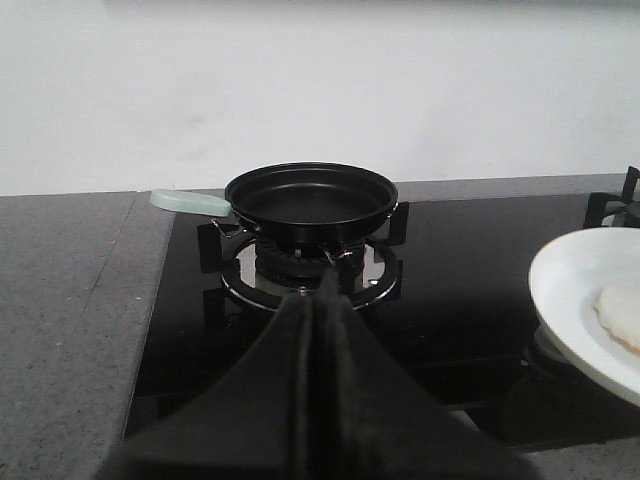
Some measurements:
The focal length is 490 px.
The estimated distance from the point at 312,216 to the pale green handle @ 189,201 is 15.4 cm.
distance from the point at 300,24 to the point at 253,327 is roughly 42.9 cm
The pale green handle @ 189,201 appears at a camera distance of 37.9 cm.
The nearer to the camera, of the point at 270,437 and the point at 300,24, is the point at 270,437.
